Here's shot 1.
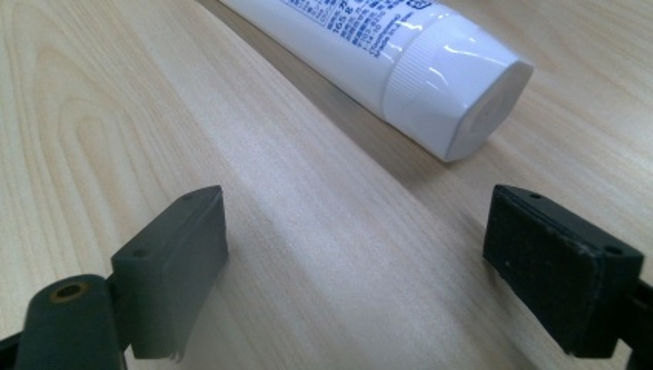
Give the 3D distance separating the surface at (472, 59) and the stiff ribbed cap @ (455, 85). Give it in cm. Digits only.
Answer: 1
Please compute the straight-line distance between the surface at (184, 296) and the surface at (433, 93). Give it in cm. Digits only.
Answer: 8
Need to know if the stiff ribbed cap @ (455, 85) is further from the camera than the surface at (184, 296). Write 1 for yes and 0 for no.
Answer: 1
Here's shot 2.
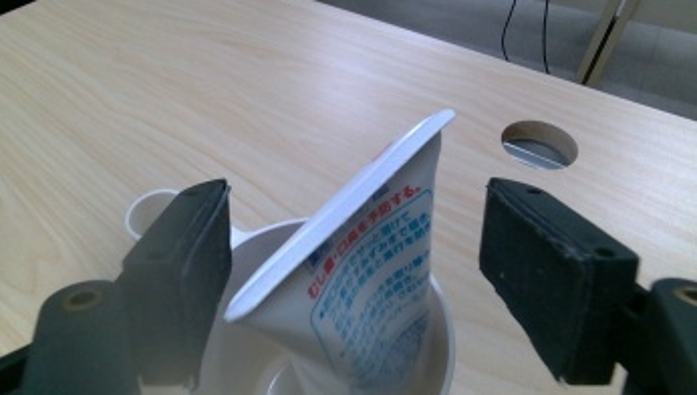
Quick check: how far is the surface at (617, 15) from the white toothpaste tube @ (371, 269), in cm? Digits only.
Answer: 137
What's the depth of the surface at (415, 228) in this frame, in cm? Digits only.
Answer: 9
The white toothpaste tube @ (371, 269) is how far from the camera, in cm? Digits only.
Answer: 9
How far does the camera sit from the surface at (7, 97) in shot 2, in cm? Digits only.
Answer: 36
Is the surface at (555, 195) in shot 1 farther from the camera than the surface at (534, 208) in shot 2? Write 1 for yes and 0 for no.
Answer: 1
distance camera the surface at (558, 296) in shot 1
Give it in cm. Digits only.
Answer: 7
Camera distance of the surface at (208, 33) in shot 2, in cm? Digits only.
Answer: 42
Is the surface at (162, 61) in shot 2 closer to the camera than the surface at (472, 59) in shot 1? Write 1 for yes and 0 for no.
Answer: 0
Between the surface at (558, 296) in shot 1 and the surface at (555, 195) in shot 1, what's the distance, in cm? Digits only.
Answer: 6
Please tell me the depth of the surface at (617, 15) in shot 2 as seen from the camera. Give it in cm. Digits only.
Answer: 116
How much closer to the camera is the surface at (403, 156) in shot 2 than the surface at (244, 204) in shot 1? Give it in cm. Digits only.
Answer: 3
